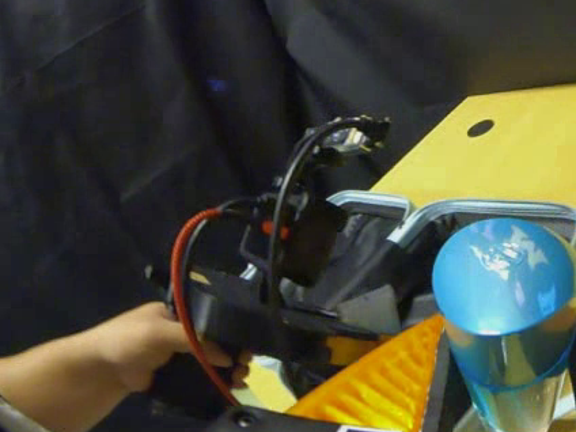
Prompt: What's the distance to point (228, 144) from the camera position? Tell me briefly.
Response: About 45.3 inches from the camera.

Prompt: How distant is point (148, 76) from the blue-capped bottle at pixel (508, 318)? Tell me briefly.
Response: 44.9 inches

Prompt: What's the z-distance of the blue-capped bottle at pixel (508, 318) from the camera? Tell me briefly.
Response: Maybe 3.1 inches.

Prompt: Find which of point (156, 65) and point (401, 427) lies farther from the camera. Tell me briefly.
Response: Point (156, 65) is farther.

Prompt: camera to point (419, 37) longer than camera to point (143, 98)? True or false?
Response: false

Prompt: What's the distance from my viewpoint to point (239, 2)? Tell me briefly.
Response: About 36.7 inches.

